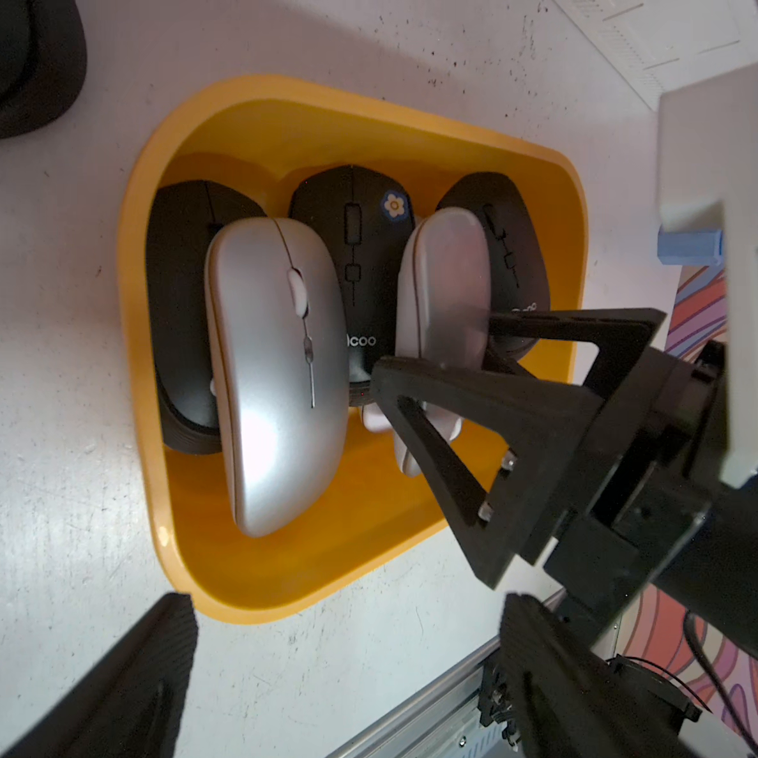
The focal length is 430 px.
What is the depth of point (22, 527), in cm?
15.5
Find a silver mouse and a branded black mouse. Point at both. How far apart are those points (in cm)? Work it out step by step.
Silver mouse: pixel (276, 325), depth ≈ 14.0 cm
Branded black mouse: pixel (485, 193), depth ≈ 20.7 cm
Gap across the image ≈ 11.2 cm
Depth gap = 20.7 − 14.0 = 6.7 cm
Distance = √(gap across the image² + depth gap²) = √(11.2² + 6.7²) = 13.1 cm
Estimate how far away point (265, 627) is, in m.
0.24
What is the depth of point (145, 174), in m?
0.11
